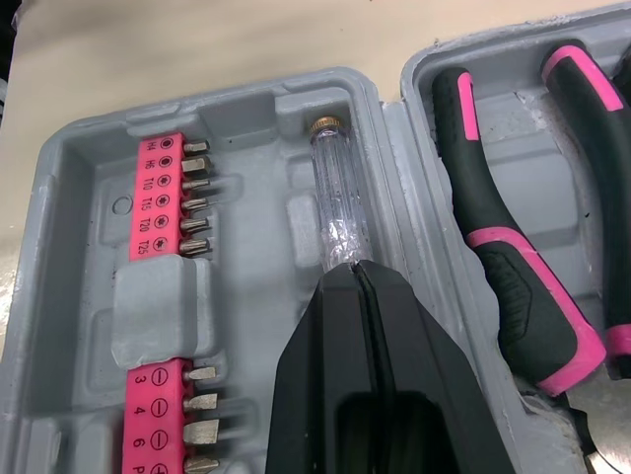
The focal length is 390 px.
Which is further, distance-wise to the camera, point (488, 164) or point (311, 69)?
point (311, 69)

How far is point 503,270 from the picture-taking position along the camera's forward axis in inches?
4.11

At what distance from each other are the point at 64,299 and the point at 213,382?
57 mm

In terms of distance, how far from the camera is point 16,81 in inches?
7.35

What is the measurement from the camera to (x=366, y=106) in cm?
12.8

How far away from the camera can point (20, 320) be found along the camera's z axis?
4.40 inches

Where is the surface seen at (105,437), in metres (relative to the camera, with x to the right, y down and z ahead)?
(-0.056, 0.054, 0.101)

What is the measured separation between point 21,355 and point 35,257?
0.029 m

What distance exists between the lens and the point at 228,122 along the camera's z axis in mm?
141

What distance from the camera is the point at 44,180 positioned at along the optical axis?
13.0 cm

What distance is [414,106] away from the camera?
126 mm

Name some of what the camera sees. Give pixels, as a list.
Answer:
- clear screwdriver (335, 193)

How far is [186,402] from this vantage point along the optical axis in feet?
0.340

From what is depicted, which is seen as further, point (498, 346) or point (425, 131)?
point (425, 131)

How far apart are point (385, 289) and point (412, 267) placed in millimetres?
30

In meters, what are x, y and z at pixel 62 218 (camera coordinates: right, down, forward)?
(-0.086, -0.005, 0.129)

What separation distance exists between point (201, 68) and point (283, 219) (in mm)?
90

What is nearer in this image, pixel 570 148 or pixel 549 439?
pixel 549 439
